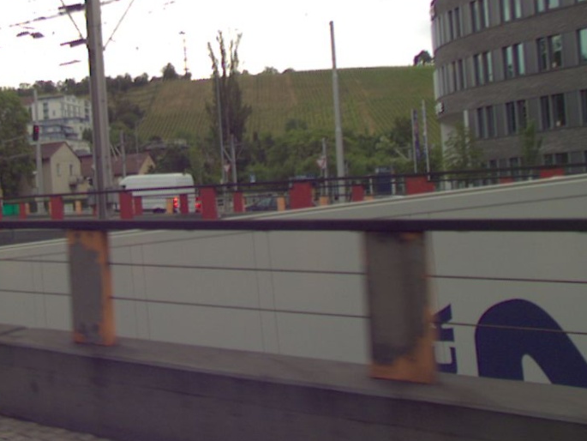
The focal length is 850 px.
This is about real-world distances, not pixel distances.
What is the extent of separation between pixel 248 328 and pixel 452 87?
200 feet

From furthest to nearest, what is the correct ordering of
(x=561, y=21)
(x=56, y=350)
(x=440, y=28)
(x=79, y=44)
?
(x=440, y=28), (x=561, y=21), (x=79, y=44), (x=56, y=350)

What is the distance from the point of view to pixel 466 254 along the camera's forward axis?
18.3ft

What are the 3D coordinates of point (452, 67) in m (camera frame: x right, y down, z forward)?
(11.21, -10.84, 65.40)

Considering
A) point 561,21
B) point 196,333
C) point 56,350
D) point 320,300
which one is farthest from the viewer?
point 561,21

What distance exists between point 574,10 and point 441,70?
493 inches

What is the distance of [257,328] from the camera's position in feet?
20.8

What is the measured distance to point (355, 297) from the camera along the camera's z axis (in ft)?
19.5

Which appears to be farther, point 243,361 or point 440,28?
point 440,28

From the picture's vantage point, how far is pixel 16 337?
7607 mm

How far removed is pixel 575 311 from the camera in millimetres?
5327

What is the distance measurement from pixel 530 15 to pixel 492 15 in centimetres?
297

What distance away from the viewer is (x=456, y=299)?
5.62 m

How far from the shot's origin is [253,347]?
6365 mm

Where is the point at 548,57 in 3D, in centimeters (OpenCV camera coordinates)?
(1570, -1003, 5792)

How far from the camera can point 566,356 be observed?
5.30 m

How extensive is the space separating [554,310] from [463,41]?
60353 millimetres

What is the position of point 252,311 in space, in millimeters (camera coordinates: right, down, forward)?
(-321, 642, 6343)

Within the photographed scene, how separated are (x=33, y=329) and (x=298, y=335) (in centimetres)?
274

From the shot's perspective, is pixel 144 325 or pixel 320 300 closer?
pixel 320 300

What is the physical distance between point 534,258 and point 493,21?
191 feet

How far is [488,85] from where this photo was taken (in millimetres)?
61874

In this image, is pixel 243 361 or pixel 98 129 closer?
pixel 243 361
